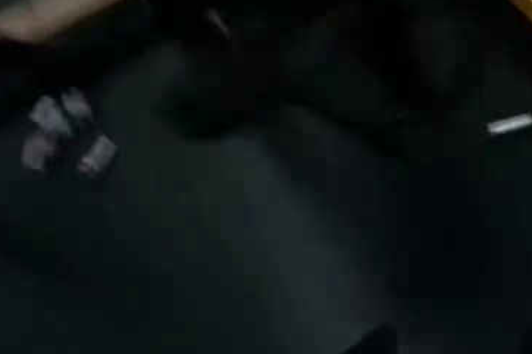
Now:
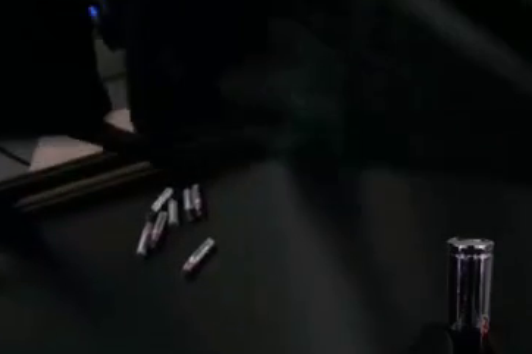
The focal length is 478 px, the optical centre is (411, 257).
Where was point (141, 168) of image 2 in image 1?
[11, 80]
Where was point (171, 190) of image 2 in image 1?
[49, 98]
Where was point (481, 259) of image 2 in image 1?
moved
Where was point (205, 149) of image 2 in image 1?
[78, 48]
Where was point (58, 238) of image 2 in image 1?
out of view
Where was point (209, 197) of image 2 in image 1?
[97, 100]
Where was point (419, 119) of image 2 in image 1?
moved
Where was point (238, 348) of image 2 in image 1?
[158, 237]
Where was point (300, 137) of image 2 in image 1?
moved
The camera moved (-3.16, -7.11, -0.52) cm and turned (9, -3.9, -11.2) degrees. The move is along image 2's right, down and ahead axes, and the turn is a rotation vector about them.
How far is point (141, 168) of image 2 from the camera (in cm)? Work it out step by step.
Same point in image 1: (11, 80)
Lens distortion: too large to triangulate
Depth by eye ≈ 55.5 cm
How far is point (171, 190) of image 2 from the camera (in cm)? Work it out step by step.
Same point in image 1: (49, 98)
Lens distortion: too large to triangulate
Depth by eye ≈ 53.6 cm
